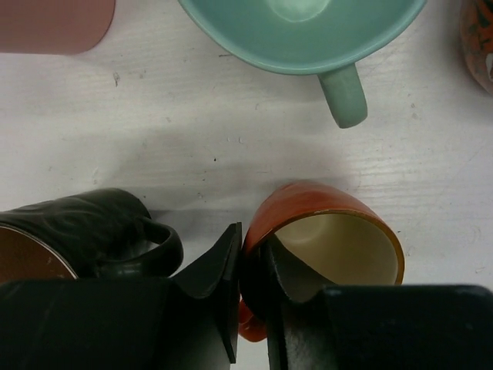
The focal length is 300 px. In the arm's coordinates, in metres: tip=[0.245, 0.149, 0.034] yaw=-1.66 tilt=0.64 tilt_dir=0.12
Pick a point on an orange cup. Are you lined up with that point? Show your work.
Orange cup: pixel (331, 212)
Spot straight below the gripper: (257, 209)
Error right in the picture ≈ 0.036 m
Error up in the picture ≈ 0.018 m
Picture right, in the arm's axes = (cos(yaw), sin(yaw)) = (cos(-1.66), sin(-1.66)) = (-0.089, -0.996)
Picture up, in the arm's axes = (-sin(yaw), cos(yaw)) = (0.996, -0.089)
Move = error right * picture right + error up * picture up = 0.036 * (-0.089, -0.996) + 0.018 * (0.996, -0.089) = (0.015, -0.037) m
Goal = tip + move = (0.245, 0.149) + (0.015, -0.037) = (0.260, 0.112) m
Length of the move = sqrt(0.015^2 + (-0.037)^2) = 0.040 m
Lined up (within 0.02 m)? 0.040 >= 0.02, so no
